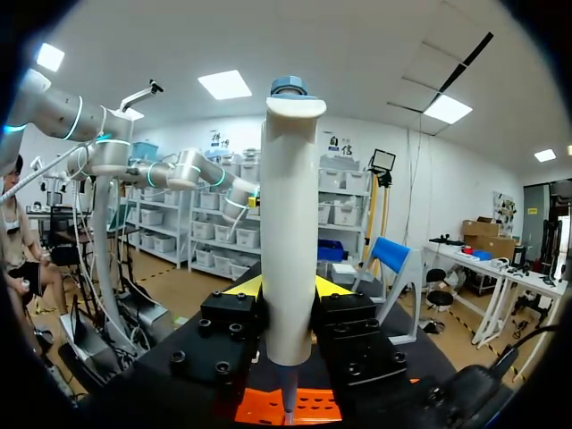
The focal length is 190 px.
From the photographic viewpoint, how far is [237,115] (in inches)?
115.71

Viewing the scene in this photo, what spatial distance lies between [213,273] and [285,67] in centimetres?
276.9

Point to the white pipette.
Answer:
[290, 242]

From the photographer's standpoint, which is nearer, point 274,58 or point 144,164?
point 144,164

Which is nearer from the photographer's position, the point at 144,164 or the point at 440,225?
the point at 144,164

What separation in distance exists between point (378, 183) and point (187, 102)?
3185 millimetres

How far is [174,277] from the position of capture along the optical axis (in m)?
2.096

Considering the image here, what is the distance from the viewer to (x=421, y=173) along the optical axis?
8.211 ft

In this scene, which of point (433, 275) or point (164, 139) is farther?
point (164, 139)

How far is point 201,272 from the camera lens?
98.83 inches

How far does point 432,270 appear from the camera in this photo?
1.501 m

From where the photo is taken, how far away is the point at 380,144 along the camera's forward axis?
260.8 centimetres

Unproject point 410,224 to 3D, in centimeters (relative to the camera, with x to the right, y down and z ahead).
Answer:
(188.5, 24.6, 251.1)

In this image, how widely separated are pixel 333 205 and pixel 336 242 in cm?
68.5

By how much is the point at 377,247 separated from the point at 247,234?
1.905 m

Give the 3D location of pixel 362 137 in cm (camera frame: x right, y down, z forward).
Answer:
(113.0, -112.2, 264.6)

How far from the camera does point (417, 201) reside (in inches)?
98.60

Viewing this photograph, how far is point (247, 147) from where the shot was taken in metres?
2.887
